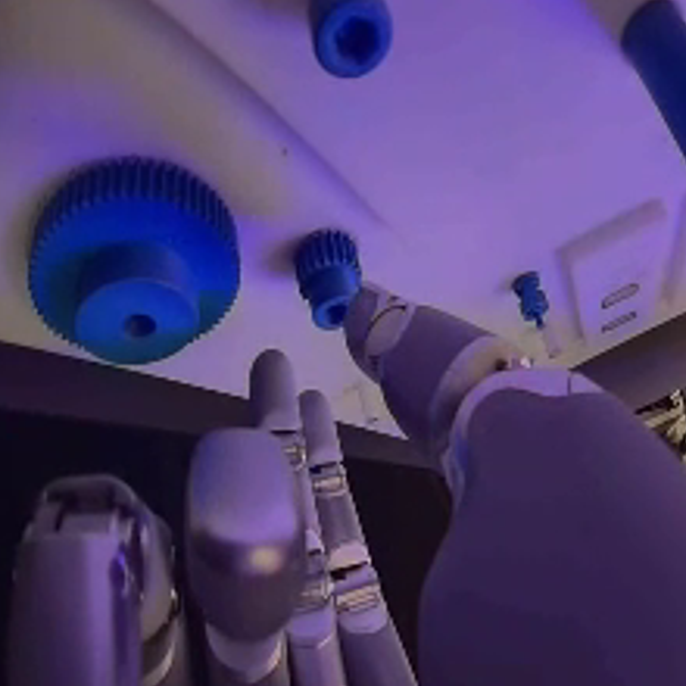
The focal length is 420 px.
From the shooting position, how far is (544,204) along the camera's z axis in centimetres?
15.0

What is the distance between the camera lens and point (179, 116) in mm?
98

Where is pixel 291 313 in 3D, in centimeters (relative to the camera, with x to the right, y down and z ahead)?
(-2.1, -1.0, 17.4)

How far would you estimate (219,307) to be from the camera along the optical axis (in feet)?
0.435

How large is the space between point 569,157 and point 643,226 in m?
0.064

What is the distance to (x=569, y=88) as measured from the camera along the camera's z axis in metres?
0.104

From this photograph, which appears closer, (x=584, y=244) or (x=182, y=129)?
(x=182, y=129)

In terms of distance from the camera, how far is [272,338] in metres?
0.184

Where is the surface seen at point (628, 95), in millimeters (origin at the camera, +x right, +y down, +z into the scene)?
(80, -66, 104)

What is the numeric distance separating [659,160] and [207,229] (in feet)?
0.528

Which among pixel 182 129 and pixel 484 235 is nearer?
pixel 182 129

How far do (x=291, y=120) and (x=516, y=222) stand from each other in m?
0.097

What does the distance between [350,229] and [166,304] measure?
0.062 m

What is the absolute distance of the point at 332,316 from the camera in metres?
0.142

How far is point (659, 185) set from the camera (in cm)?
14.6

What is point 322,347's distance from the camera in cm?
20.0

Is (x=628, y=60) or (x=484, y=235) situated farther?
(x=484, y=235)

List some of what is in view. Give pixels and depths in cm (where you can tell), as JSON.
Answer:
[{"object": "round blue knob", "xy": [353, 20]}, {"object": "small blue gear", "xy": [328, 263], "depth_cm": 14.0}, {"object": "large blue gear", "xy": [132, 257], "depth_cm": 10.4}]
